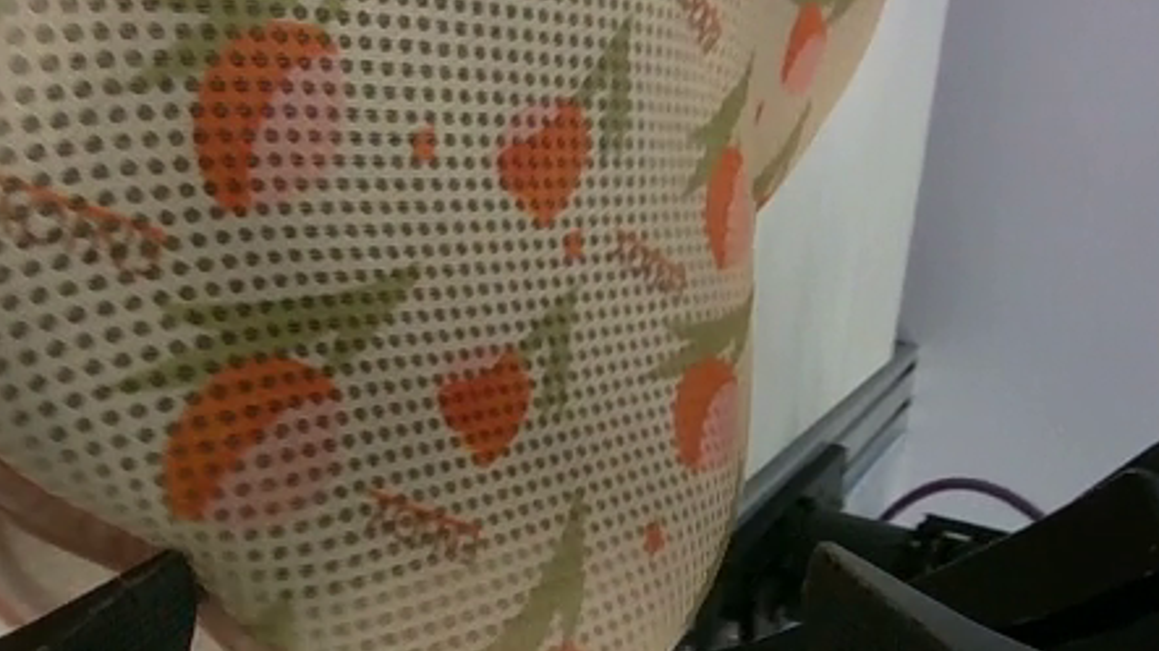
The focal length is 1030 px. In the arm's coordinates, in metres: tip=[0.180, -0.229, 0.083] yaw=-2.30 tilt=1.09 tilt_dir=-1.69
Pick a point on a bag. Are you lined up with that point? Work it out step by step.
Bag: pixel (383, 254)
Spot straight below the gripper: (381, 538)
Offset right in the picture ≈ 0.010 m
Offset up in the picture ≈ 0.043 m
Picture right, in the arm's axes = (cos(yaw), sin(yaw)) = (cos(-2.30), sin(-2.30)) = (-0.666, -0.746)
Picture up, in the arm's axes = (-sin(yaw), cos(yaw)) = (0.746, -0.666)
Move = offset right · picture right + offset up · picture up = 0.010 · (-0.666, -0.746) + 0.043 · (0.746, -0.666) = (0.025, -0.036) m
Goal = tip + move = (0.180, -0.229) + (0.025, -0.036) = (0.205, -0.265) m
Length of the move = √(0.025² + (-0.036)²) = 0.044 m
Lined up (within 0.02 m)? 0.044 ≥ 0.02, so no
